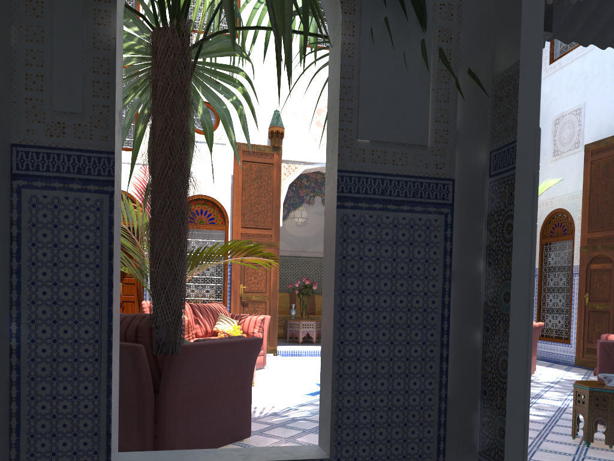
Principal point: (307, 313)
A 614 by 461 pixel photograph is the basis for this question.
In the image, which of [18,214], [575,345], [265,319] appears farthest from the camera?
[575,345]

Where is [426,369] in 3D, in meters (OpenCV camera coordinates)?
(0.42, 0.20, 1.87)

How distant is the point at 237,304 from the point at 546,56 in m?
5.06

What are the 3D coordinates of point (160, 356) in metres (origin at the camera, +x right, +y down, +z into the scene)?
(-0.64, 0.19, 2.30)

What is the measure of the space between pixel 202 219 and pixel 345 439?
4.85 m

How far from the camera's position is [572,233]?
247 inches

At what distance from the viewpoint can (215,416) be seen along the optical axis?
2.51 metres

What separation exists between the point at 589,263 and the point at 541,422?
3.22m

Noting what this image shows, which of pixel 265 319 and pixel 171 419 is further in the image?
pixel 265 319

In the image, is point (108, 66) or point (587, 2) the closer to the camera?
point (108, 66)

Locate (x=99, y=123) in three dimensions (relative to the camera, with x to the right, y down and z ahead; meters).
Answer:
(-0.63, -0.58, 1.60)

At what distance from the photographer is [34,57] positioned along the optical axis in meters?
1.55

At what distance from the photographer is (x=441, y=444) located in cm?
189

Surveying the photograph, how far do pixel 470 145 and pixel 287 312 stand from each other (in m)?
6.71

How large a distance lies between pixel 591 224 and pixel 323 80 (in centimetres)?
353

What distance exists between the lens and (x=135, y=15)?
7.72 ft

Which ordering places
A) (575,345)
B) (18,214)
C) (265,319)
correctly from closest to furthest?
1. (18,214)
2. (265,319)
3. (575,345)

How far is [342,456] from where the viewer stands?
1.81 meters

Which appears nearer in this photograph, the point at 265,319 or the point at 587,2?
the point at 587,2

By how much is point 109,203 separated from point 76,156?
0.54ft

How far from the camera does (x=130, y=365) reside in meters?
2.22

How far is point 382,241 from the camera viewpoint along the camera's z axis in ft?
5.95

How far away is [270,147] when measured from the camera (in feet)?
20.5
